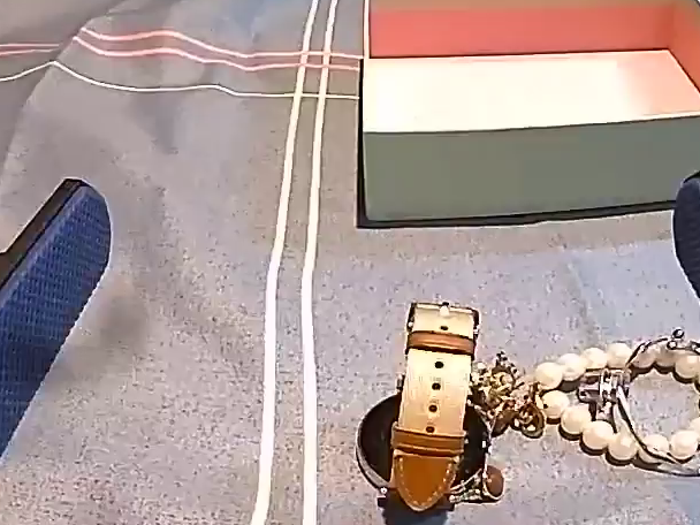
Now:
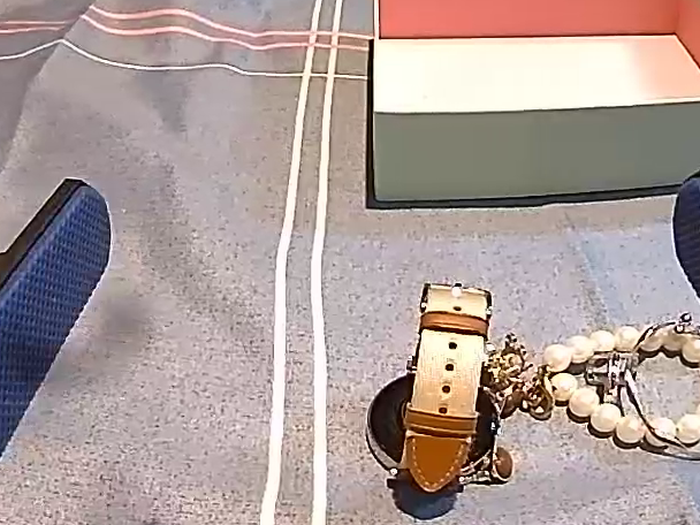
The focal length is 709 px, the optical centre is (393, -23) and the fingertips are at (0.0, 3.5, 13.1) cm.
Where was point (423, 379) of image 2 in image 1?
[410, 398]
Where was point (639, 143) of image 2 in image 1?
[631, 159]
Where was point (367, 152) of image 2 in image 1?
[358, 172]
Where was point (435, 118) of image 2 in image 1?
[427, 137]
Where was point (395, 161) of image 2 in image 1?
[386, 181]
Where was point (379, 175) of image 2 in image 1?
[370, 195]
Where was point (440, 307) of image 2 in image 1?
[427, 327]
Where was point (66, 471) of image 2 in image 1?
[56, 490]
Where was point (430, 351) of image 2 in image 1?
[417, 371]
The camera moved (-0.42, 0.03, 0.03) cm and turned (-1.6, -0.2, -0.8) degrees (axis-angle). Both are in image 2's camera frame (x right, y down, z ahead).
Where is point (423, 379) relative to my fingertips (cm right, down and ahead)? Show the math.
Same point in image 1: (410, 398)
Lens distortion: too large to triangulate
Estimated depth ≈ 15.7 cm
Right of the camera ≈ 0.7 cm
Down from the camera ≈ 10.1 cm
From the fingertips = (right, down, depth) − fingertips = (0.7, 10.1, 15.7) − (0.0, 3.5, 13.1) = (0.7, 6.6, 2.6) cm
Between the fingers? no
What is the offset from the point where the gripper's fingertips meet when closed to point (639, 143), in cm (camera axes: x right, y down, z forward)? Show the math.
Same point in image 1: (631, 159)
Lens distortion: too large to triangulate
Estimated depth ≈ 28.9 cm
Right of the camera ≈ 10.7 cm
Down from the camera ≈ 7.2 cm
From the fingertips = (right, down, depth) − fingertips = (10.7, 7.2, 28.9) − (0.0, 3.5, 13.1) = (10.7, 3.7, 15.8) cm
Between the fingers? no
